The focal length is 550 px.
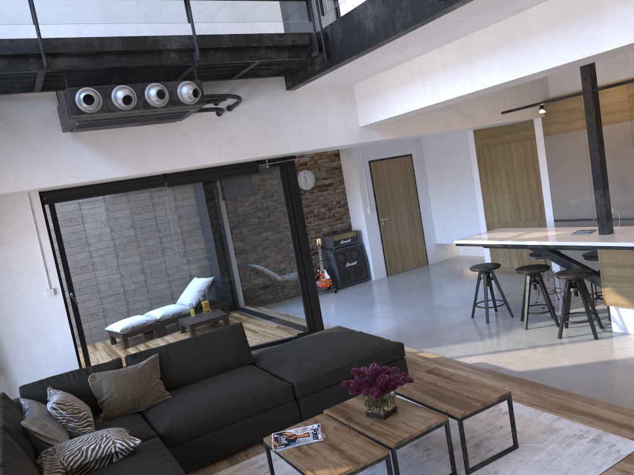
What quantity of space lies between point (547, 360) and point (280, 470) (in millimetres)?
2757

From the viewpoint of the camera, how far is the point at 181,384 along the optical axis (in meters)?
4.18

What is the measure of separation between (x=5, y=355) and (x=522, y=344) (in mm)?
4719

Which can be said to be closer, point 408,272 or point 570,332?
point 570,332

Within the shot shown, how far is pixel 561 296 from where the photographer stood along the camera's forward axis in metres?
6.47

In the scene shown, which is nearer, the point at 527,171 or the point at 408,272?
the point at 527,171

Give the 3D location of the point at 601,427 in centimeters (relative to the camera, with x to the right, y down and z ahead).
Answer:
(169, 108, 327)

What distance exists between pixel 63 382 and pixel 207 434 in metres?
1.12

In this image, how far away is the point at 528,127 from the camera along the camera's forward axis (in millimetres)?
7639

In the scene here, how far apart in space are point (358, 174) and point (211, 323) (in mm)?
4604

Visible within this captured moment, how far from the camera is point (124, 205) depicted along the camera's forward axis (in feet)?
18.8

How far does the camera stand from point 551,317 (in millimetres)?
6065

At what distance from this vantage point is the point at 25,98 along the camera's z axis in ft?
14.2

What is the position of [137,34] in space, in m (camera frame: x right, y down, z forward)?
(-1.68, -1.98, 5.14)

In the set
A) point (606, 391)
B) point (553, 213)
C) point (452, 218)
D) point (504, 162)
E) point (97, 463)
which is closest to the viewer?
point (97, 463)

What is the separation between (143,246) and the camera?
19.1 ft

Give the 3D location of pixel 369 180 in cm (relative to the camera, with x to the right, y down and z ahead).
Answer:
(93, -116, 979)

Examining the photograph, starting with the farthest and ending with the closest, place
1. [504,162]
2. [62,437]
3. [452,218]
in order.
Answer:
[452,218] > [504,162] > [62,437]

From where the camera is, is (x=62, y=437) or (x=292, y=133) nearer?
(x=62, y=437)

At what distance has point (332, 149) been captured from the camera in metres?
6.26

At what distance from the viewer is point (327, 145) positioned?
572 centimetres

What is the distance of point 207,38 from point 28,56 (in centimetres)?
129

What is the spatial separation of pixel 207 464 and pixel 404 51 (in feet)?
11.7
